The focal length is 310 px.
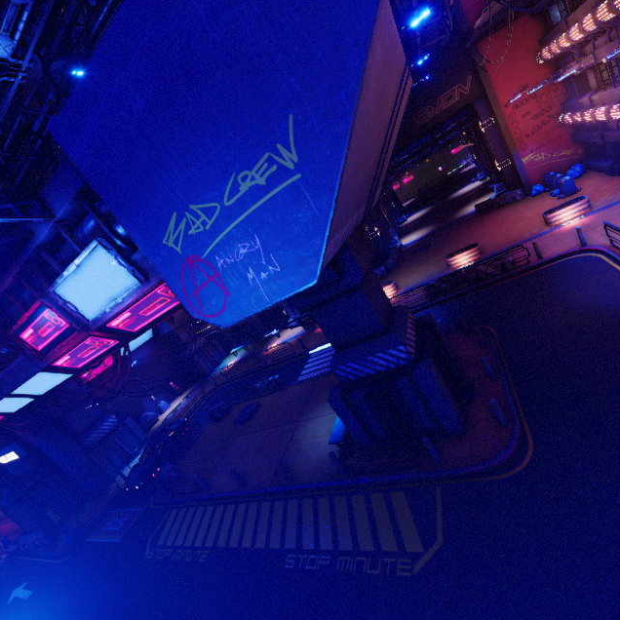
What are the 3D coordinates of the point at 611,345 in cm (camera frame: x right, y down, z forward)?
(1004, 118, 1039)

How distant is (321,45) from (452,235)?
2792 cm

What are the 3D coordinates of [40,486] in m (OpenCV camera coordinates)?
(-19.63, 12.88, 22.69)

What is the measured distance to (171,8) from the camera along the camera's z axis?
210 inches

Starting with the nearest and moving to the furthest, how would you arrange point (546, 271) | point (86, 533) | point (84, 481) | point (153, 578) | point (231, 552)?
point (231, 552), point (153, 578), point (546, 271), point (86, 533), point (84, 481)

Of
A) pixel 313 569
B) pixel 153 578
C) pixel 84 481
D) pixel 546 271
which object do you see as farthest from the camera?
pixel 84 481

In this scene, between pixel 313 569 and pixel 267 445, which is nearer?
pixel 313 569

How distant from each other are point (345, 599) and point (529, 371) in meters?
9.40

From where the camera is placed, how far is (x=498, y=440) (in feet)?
31.3

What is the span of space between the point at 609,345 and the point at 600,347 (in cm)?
25

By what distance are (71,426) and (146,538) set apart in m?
13.8

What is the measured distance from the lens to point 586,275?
1414cm

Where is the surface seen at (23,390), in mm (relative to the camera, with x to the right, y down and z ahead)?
(-14574, 4095, 15877)

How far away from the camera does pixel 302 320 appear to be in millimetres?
29906

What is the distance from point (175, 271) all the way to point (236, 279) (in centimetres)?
177

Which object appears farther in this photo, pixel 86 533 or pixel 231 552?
pixel 86 533

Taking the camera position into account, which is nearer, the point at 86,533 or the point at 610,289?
the point at 610,289

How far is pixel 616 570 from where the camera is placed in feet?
20.1

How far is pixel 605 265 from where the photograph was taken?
13967 mm

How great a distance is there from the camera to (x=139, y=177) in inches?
280

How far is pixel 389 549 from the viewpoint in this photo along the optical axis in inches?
346

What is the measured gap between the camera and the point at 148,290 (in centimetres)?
912

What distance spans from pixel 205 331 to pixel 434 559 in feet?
111
